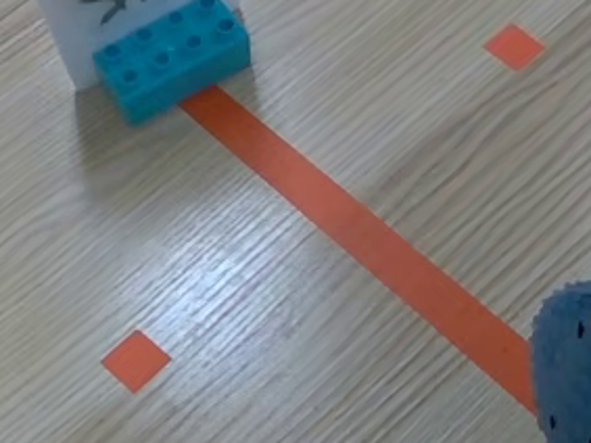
[request] Direction in the image for moving the small orange square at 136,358 to the blue brick at 178,55? Answer up or down. Return JSON.
[reply] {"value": "up"}
[request] Would the blue brick at 178,55 be too wide for fingers opened to 24 mm? Return JSON.
[reply] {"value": true}
[request] Which direction must the blue brick at 178,55 be moved, horizontally, to be centred in the photograph? Return JSON.
[reply] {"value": "right"}
[request] what sideways direction should the small orange square move in to be centred in the image horizontally? Return JSON.
[reply] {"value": "right"}
